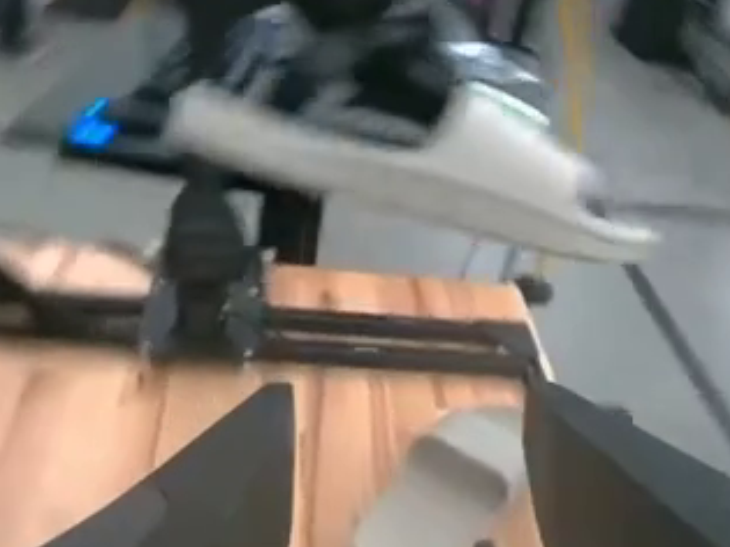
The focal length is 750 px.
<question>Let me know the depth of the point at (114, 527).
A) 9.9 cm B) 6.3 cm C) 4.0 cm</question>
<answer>B)</answer>
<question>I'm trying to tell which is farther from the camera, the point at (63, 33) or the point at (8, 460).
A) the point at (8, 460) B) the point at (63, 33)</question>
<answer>B)</answer>
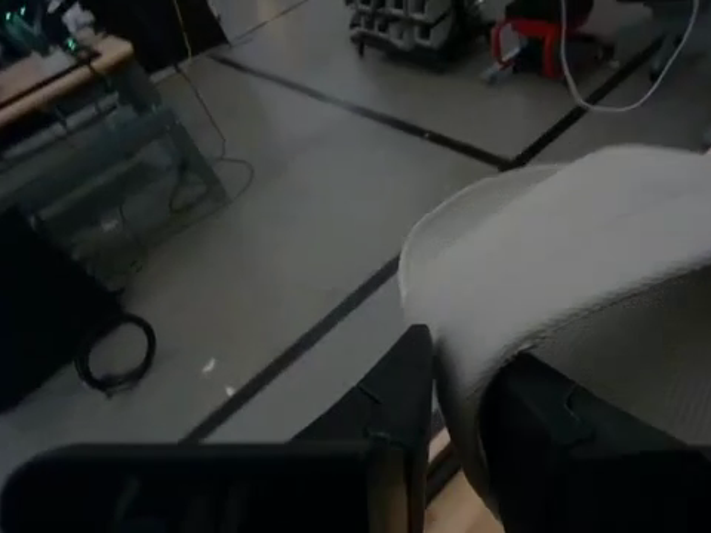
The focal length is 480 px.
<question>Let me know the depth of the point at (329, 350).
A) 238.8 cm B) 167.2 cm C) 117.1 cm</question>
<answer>B)</answer>
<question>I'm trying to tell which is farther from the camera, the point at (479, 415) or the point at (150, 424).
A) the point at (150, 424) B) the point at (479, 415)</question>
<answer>A)</answer>
